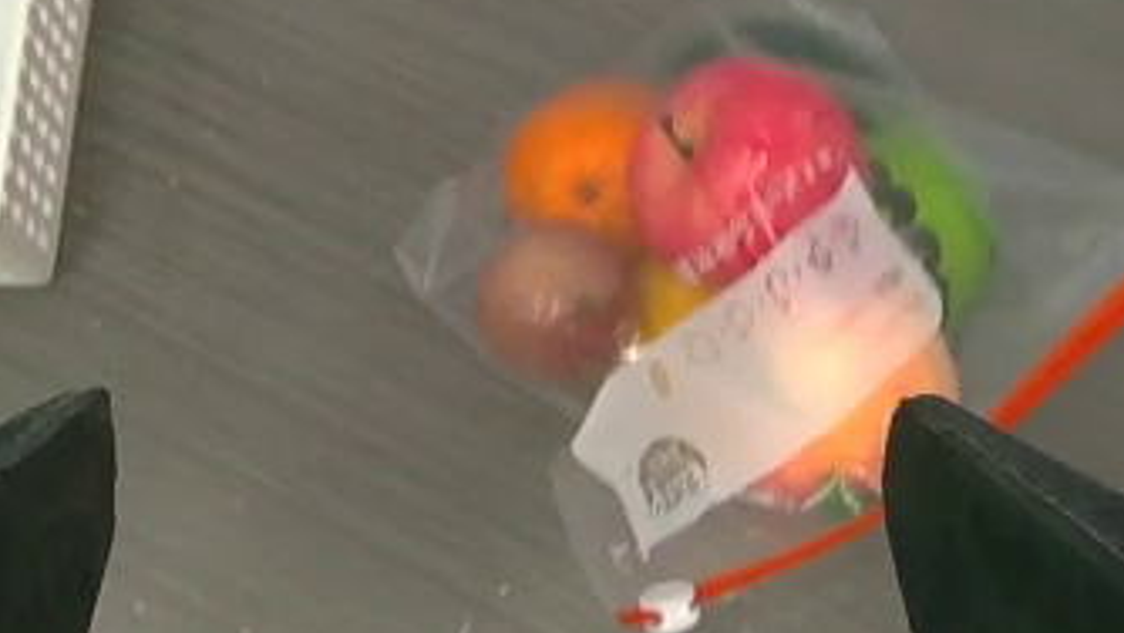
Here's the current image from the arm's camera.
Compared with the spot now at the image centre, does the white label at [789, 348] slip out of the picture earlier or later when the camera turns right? later
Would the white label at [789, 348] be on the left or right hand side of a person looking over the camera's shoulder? right
